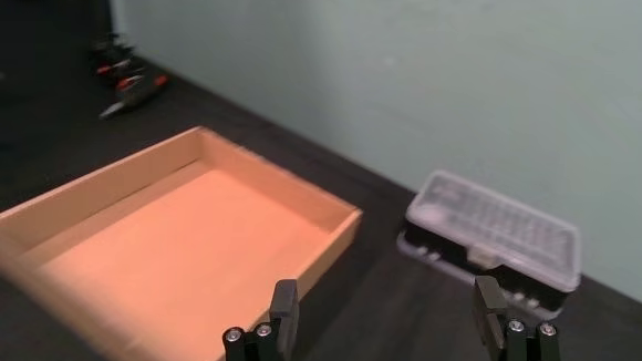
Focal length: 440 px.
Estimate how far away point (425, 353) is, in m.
0.332
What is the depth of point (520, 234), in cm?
40.6
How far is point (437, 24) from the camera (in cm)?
70.3
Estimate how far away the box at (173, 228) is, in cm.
37.9
